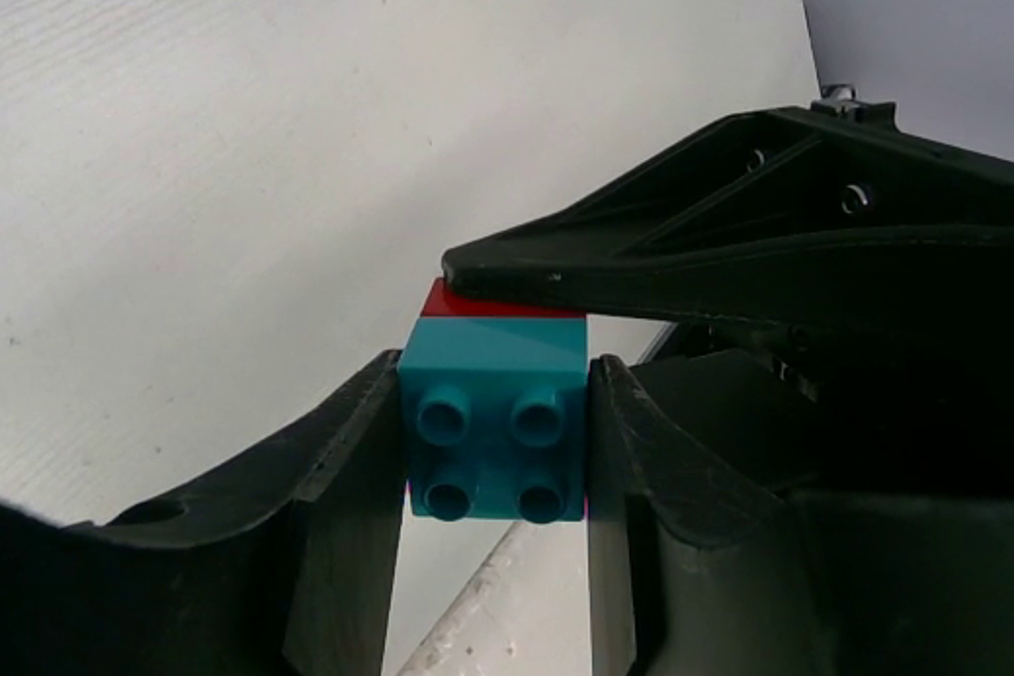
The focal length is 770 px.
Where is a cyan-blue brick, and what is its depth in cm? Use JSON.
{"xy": [493, 387], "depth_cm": 12.9}
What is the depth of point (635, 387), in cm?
12.2
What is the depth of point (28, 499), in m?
0.266
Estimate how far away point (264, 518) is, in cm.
7.0
